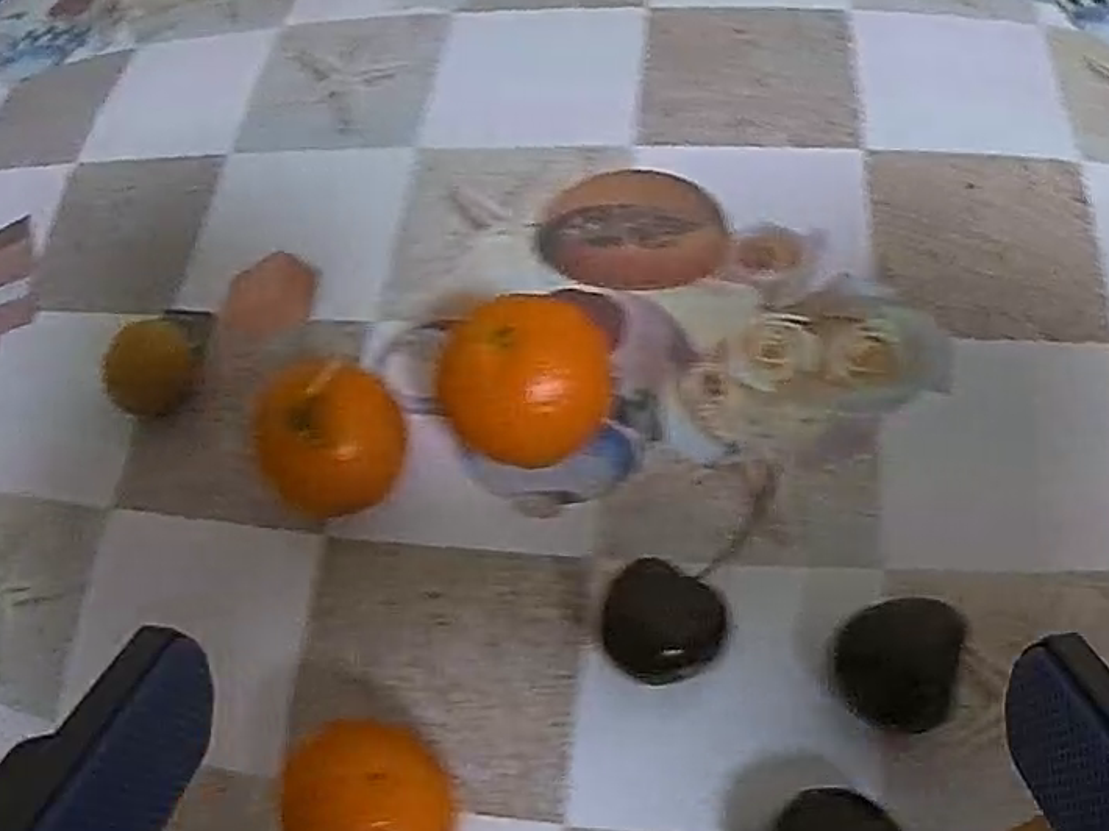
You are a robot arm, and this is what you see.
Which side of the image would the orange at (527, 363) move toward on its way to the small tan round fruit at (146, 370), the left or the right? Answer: Left.
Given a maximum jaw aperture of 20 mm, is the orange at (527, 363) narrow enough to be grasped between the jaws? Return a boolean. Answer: False
